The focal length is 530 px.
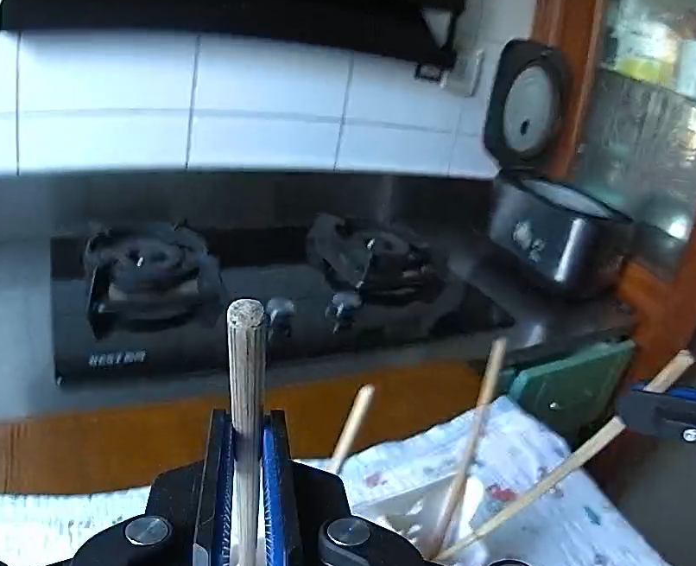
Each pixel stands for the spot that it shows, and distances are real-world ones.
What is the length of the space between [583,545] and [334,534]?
0.528 meters

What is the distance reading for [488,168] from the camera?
138.7 cm

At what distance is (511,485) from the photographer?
21.34 inches

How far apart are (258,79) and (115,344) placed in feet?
1.986

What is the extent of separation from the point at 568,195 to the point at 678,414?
102.5 centimetres

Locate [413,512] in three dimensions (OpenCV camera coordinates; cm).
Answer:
(4.9, 15.4, 33.8)

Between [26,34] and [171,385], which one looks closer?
[171,385]

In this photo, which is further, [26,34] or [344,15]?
[344,15]

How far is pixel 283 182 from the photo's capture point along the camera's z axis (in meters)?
1.090

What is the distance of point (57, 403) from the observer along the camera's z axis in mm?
523

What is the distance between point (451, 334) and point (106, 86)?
740 millimetres

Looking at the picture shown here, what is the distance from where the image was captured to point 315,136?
110.5 cm

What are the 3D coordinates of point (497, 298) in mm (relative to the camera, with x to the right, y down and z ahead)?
(293, 29, 1012)

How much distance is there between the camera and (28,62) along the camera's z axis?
2.464 feet

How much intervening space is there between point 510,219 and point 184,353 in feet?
2.408

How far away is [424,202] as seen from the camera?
1.292m

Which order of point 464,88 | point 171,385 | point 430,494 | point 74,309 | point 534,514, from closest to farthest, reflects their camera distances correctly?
point 430,494 < point 534,514 < point 171,385 < point 74,309 < point 464,88

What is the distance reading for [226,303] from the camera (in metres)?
0.795

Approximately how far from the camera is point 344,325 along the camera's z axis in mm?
818

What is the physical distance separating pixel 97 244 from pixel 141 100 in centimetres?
30.4

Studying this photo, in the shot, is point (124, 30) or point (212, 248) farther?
point (212, 248)

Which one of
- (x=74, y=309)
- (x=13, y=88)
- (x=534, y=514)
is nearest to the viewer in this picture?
(x=534, y=514)

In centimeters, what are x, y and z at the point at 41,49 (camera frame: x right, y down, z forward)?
(-51.5, -41.7, 75.3)
